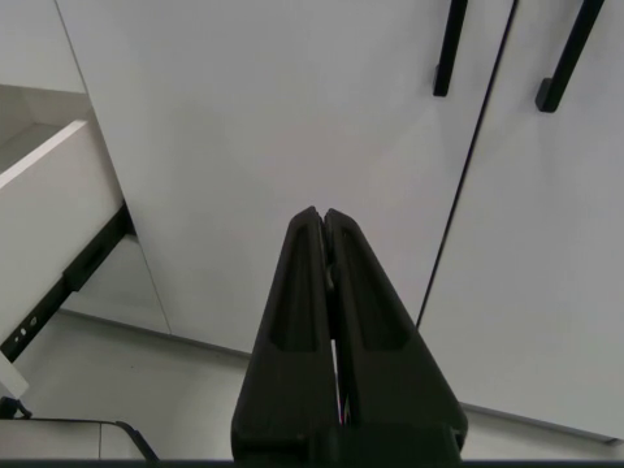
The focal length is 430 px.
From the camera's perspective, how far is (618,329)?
1.465 ft

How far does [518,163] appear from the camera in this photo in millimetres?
357

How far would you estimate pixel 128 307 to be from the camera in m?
0.695

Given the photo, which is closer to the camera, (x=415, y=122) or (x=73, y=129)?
(x=415, y=122)

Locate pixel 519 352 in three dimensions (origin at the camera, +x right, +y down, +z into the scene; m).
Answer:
(0.245, 0.141, 0.509)

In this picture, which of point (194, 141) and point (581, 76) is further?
point (194, 141)

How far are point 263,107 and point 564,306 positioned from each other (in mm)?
363

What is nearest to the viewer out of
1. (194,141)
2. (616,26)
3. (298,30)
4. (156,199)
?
(616,26)

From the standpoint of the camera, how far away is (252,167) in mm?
434

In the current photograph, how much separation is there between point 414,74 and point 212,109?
0.617 feet

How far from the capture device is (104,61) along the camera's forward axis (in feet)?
1.312

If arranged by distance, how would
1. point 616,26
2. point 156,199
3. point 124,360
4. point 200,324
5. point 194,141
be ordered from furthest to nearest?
point 124,360 → point 200,324 → point 156,199 → point 194,141 → point 616,26

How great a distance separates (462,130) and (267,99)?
0.170 m

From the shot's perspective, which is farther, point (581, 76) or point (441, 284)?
point (441, 284)

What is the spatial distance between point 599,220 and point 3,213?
0.538 meters

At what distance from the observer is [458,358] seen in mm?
548

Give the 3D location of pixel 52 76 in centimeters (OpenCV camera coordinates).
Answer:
(-26.9, -16.4, 42.8)

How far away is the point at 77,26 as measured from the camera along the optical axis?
38.3 centimetres

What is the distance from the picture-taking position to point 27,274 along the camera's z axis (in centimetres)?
42.6

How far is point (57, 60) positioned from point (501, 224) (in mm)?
461

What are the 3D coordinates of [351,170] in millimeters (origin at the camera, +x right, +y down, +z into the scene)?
(38, -59, 406)

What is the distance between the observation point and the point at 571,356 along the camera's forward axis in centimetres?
49.1

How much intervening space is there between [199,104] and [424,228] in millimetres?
250
